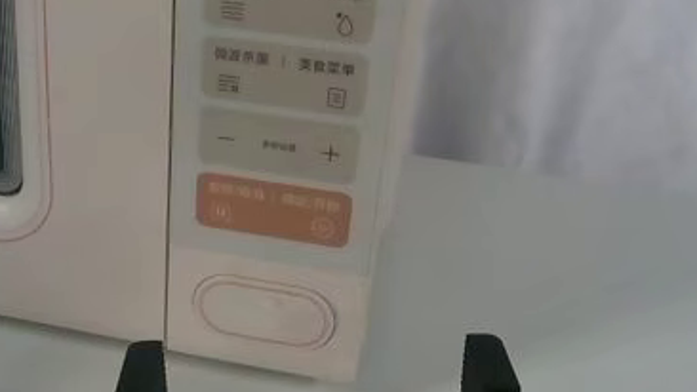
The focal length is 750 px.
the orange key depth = 28 centimetres
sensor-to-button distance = 29 centimetres
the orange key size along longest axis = 6 centimetres
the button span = 6 centimetres
